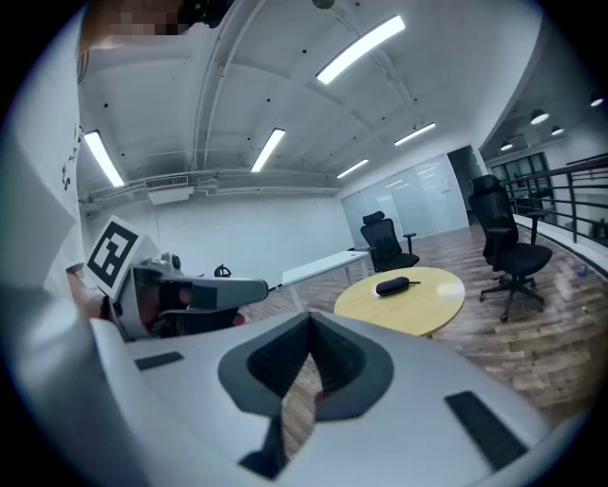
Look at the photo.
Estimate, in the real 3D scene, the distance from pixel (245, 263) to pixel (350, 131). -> My estimate is 4.86 m.
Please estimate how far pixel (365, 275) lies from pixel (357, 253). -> About 0.25 m, straight-line.
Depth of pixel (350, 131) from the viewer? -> That's 3.63 m.
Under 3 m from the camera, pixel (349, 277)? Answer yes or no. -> yes
